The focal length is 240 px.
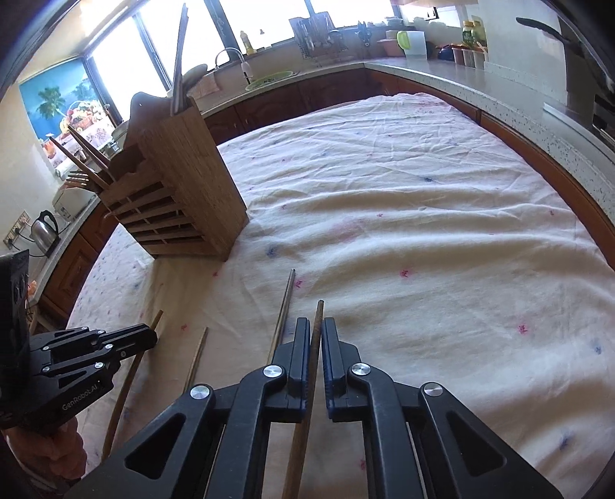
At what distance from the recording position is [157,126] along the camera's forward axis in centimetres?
12.3

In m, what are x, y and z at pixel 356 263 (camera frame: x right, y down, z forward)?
(0.031, 0.000, 0.166)

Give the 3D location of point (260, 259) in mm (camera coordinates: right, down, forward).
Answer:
(-44, -3, 197)

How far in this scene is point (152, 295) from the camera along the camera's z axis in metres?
0.21

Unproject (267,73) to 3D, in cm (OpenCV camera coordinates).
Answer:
(-31.1, -131.2, 121.9)

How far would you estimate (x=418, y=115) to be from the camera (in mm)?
316

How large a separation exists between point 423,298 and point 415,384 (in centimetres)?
5.4

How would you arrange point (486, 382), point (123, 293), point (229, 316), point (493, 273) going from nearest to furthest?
point (486, 382) → point (493, 273) → point (229, 316) → point (123, 293)

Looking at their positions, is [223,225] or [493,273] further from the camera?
[223,225]

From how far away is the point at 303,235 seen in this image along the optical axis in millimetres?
200

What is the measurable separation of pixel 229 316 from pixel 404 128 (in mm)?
338

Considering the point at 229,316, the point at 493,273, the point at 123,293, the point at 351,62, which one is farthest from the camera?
the point at 351,62

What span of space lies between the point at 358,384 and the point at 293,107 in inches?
51.22

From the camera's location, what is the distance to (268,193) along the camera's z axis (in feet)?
0.86

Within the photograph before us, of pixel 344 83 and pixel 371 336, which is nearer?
pixel 371 336

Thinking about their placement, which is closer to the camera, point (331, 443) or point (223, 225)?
point (331, 443)

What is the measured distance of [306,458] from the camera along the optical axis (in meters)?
0.09

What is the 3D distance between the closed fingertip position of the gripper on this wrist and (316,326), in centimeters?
1.3

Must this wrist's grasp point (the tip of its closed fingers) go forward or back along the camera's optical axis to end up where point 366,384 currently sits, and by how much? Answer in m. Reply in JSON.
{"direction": "back", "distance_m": 0.059}

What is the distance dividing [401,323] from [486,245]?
0.293ft

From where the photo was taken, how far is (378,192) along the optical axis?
0.20 meters

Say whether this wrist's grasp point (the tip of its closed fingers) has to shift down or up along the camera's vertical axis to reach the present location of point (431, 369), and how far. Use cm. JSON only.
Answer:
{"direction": "down", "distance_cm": 2.0}

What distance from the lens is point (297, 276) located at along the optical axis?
17.4 cm

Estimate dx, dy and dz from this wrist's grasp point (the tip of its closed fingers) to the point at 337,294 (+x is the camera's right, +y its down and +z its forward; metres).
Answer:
(0.015, -0.016, 0.026)

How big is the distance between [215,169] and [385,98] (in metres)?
0.42

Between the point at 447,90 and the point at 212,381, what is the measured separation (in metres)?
0.57

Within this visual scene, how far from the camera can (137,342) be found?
0.482 feet
